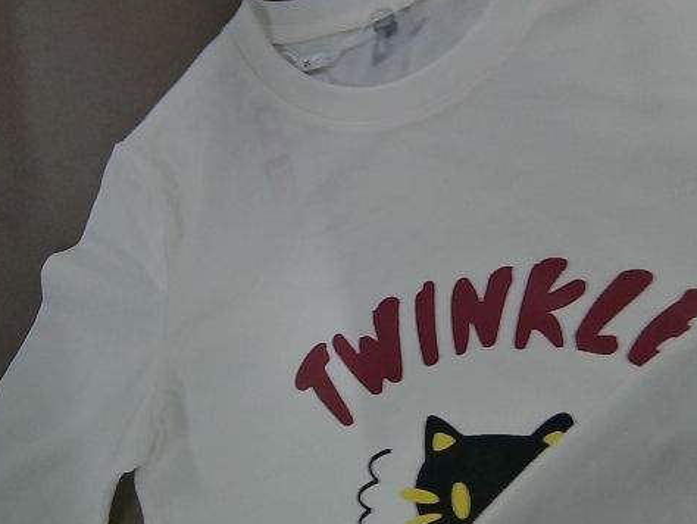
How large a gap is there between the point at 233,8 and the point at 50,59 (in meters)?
0.158

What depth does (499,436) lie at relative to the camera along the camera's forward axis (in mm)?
355

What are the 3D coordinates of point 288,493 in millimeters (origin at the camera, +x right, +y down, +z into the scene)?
(-36, 140, 405)

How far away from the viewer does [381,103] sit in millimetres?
396

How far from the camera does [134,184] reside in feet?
1.535

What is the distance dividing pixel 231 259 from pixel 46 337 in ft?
0.550

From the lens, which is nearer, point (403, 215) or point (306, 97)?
point (403, 215)

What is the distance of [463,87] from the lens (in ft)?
1.236

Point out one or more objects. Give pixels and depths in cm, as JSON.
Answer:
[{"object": "ribbed collar", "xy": [372, 78], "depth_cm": 39.9}]

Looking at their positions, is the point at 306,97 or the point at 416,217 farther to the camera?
the point at 306,97

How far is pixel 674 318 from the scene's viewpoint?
0.323 m

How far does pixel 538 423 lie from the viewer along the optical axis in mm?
346

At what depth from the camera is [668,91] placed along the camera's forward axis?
1.094ft

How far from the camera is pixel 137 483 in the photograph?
0.451m

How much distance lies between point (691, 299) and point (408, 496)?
0.592 feet

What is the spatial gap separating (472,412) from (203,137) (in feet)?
0.797

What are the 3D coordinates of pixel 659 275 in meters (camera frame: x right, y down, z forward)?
(0.151, 0.007, 0.328)

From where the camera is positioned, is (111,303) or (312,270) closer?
(312,270)
